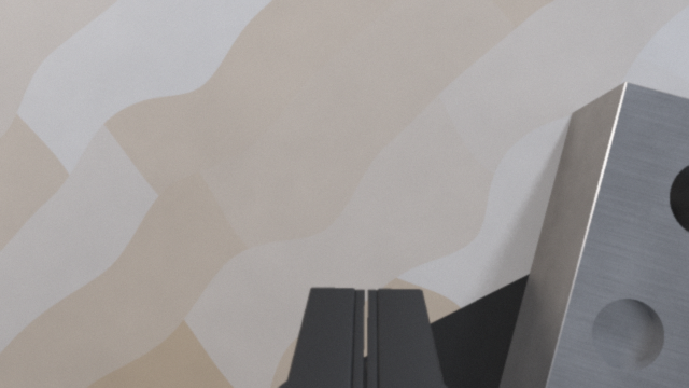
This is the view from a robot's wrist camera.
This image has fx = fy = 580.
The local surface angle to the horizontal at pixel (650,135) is 0°.
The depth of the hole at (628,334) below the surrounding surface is 9 mm.
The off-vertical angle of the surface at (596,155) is 0°.
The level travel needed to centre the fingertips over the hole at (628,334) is 109 mm.
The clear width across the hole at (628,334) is 29 mm.
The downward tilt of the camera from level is 85°.
